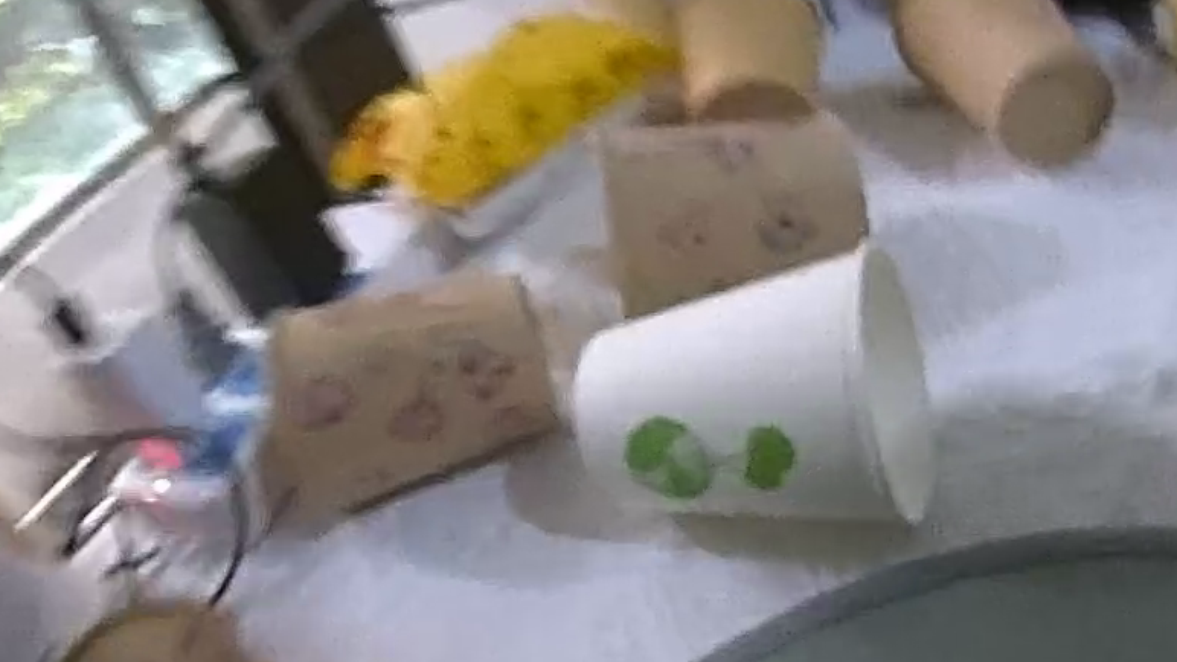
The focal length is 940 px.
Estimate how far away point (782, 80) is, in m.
0.363
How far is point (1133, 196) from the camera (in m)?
0.326
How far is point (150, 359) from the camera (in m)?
0.316
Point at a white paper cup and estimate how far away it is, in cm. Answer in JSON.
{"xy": [779, 394], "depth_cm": 23.4}
